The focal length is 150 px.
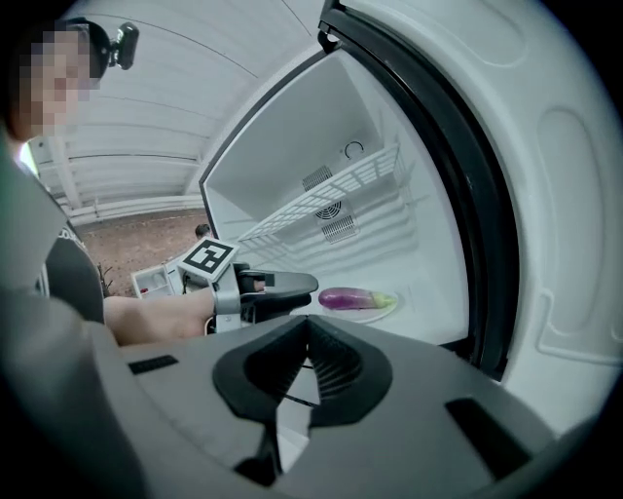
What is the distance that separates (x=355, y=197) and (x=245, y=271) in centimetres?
29.4

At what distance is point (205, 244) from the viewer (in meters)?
0.18

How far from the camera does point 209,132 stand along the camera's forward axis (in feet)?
4.79

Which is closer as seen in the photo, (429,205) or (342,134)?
(429,205)

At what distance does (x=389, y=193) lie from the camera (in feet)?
1.00

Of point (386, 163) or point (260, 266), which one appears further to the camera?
point (260, 266)

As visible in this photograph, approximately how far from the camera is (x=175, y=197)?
1.84 meters

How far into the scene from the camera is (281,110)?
0.19 metres

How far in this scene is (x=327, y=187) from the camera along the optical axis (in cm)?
21.8

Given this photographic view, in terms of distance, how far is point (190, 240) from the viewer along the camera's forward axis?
89.42 inches

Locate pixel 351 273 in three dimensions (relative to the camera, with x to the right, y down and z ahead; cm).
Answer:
(11.6, 7.9, 39.4)

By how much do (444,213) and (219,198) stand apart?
0.42 meters

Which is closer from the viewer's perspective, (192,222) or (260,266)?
(260,266)

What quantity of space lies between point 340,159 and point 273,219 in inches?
9.12

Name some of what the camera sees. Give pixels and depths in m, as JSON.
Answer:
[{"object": "eggplant", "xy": [351, 300], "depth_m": 0.285}, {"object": "plate", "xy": [380, 314], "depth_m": 0.250}]

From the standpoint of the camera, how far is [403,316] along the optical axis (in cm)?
21.2

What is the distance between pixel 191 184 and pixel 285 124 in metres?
2.77

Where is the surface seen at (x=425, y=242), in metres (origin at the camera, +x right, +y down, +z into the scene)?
(0.210, -0.005, 0.227)
